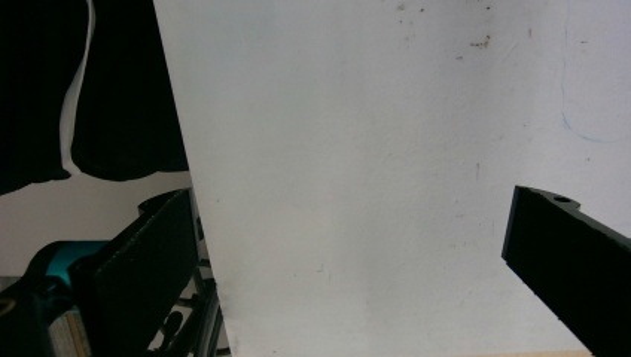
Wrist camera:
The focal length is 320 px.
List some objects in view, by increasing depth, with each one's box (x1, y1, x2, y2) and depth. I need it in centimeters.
1. black fabric: [0, 0, 88, 195], 30.0 cm
2. black fabric: [71, 0, 188, 180], 35.2 cm

